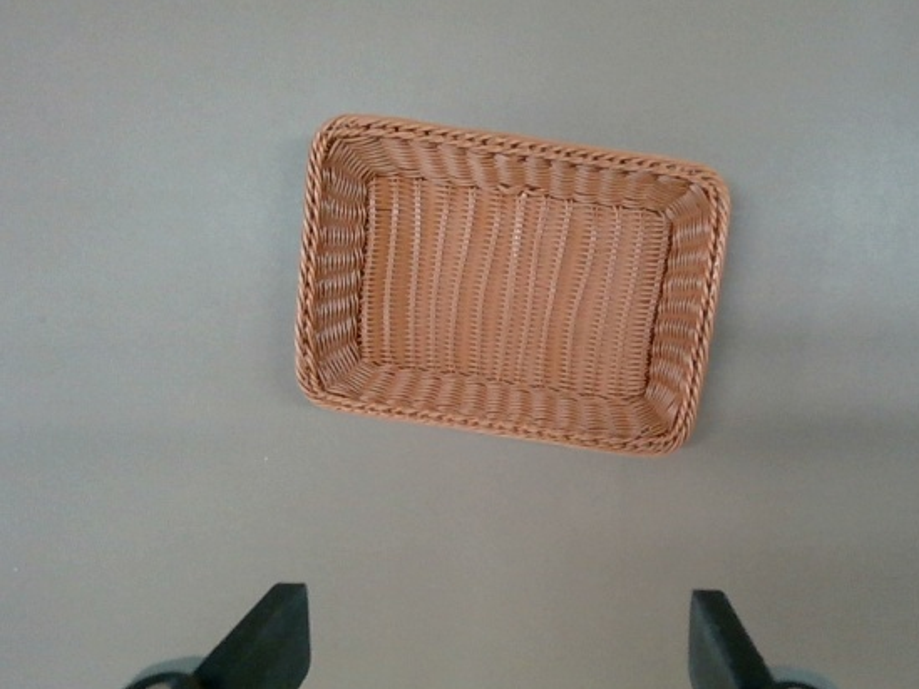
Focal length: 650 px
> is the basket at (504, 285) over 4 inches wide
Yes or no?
Yes
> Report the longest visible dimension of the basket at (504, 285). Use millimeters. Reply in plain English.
Measured along its longest side, the basket at (504, 285) is about 346 millimeters.
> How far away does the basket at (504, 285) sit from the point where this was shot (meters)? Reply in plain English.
The estimated depth of the basket at (504, 285) from the camera is 0.595 meters.
